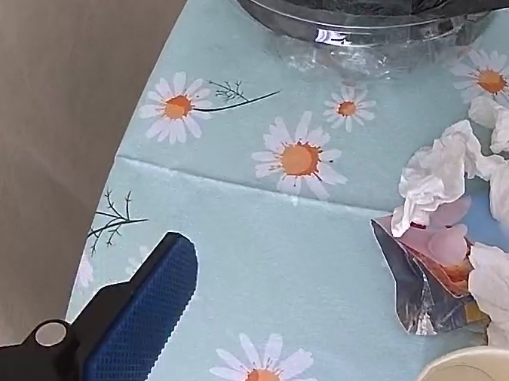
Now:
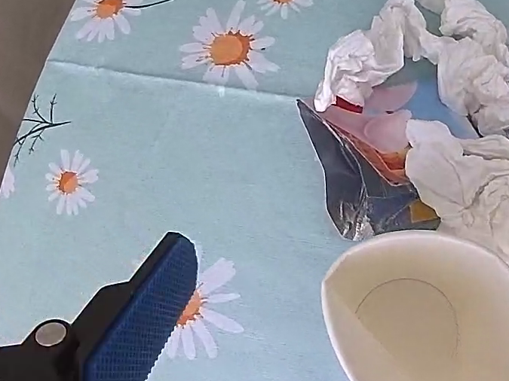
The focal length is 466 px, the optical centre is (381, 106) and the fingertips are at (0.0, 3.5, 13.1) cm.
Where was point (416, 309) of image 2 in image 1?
out of view
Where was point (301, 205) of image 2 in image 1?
[371, 305]
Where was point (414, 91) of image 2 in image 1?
[468, 206]
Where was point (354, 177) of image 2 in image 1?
[417, 282]
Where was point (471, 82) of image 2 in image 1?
out of view
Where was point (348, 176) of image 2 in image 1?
[412, 282]
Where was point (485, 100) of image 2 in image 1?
out of view
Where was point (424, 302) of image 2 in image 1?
out of view
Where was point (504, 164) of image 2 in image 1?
out of view
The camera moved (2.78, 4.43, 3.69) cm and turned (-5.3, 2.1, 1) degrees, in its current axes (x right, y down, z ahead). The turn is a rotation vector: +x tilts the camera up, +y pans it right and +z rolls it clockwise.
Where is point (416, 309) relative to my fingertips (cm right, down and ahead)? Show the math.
Same point in image 1: out of view, so can't triangulate
Estimated depth ≈ 21.7 cm
Right of the camera ≈ 1.7 cm
Down from the camera ≈ 10.2 cm
Offset = (right, down, depth) − fingertips = (1.7, 10.2, 21.7) − (0.0, 3.5, 13.1) = (1.7, 6.7, 8.6) cm
Between the fingers? no
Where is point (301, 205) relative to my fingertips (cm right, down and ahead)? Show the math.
Same point in image 1: (371, 305)
Lens distortion: significant, but it mostly cancels in the depth
Without the rotation = (371, 305) rotated by (5.3, -2.1, -1) degrees = (358, 256)
Parallax in x = 358 − 301 = 57 px
Pixels from centre = 358 − 381 = -23 px
Depth = (focal length × move right − pixels from centre × move ahead) ÷ parallax = (466 × 2.78 − (-23) × 3.69) ÷ 57 = (1295.48 − (-84.87)) ÷ 57 = 1380.35 ÷ 57 = 24.2 cm
Right of the camera ≈ -4.3 cm
Down from the camera ≈ 5.3 cm
Offset = (right, down, depth) − fingertips = (-4.3, 5.3, 24.2) − (0.0, 3.5, 13.1) = (-4.3, 1.8, 11.1) cm
Between the fingers? no
